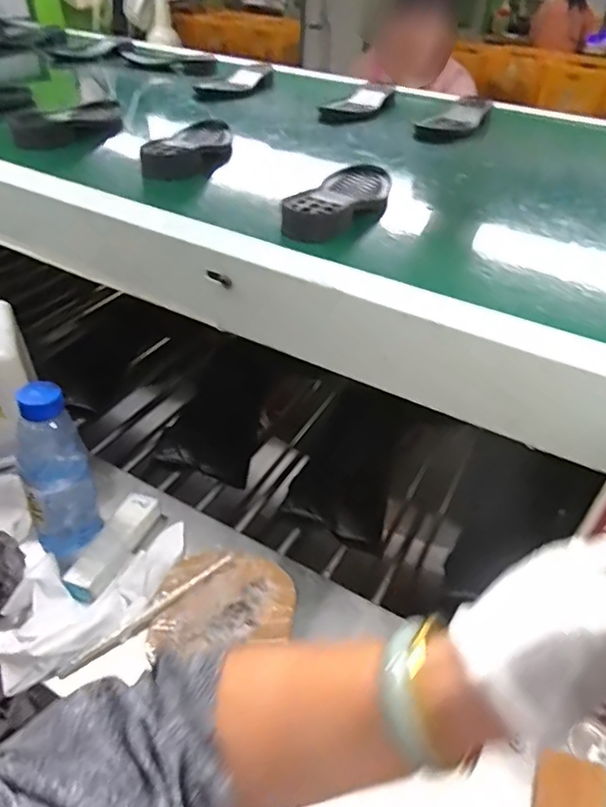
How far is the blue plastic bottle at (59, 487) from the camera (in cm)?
57.3
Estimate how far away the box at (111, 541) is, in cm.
61.3
